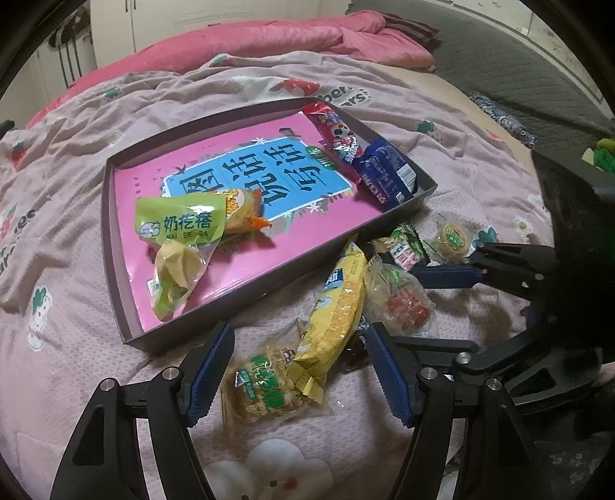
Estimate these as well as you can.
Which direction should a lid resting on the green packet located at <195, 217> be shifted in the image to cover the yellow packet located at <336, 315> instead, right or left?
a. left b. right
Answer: b. right
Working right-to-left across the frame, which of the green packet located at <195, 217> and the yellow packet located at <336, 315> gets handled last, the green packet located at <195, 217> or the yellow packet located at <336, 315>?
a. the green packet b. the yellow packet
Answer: a. the green packet
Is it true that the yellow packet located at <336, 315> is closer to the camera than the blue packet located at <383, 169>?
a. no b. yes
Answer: b. yes
